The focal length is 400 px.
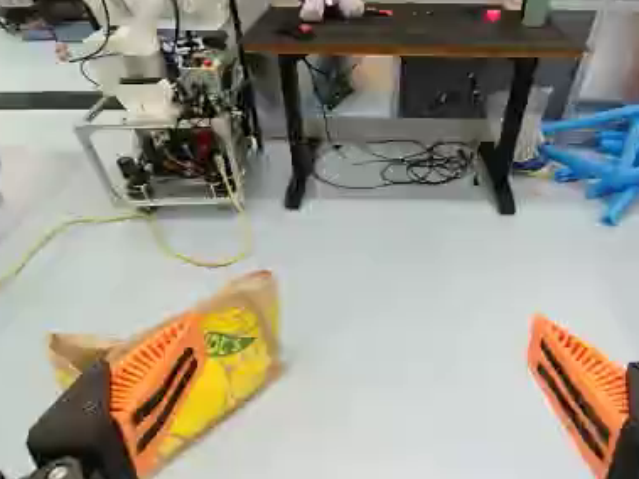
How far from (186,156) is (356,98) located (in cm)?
85.6

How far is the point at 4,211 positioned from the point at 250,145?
1039 mm

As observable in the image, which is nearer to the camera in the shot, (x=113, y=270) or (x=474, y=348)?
(x=474, y=348)

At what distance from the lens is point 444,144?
2.048 metres

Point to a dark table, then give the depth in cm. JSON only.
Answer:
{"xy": [405, 37], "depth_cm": 129.6}

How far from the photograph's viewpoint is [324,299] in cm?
131.5

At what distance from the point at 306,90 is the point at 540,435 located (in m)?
1.686

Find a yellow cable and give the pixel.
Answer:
[32, 257]

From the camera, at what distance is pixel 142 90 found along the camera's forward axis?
1.383m

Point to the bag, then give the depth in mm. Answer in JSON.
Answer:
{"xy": [241, 348], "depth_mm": 1017}

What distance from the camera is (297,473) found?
0.930 meters

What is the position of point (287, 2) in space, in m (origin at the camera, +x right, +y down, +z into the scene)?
(-0.133, -1.035, 1.800)

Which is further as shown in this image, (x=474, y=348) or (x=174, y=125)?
(x=174, y=125)

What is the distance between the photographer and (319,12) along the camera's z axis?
142.5 centimetres

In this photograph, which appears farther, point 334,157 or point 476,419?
point 334,157

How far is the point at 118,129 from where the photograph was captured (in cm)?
144.2

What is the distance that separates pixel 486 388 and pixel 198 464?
2.419 feet

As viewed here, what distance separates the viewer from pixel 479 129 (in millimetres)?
1979

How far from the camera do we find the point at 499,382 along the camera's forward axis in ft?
3.408

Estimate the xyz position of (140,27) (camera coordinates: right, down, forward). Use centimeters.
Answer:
(-53.8, -64.5, 130.6)
